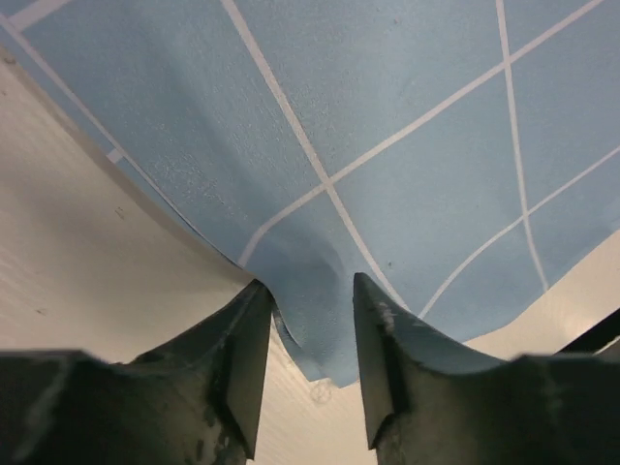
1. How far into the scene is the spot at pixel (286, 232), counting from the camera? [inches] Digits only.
5.4
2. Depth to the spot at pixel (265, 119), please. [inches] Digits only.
4.5
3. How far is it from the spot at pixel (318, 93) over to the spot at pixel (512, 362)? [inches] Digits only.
3.9
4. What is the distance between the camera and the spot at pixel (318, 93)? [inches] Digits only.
4.6
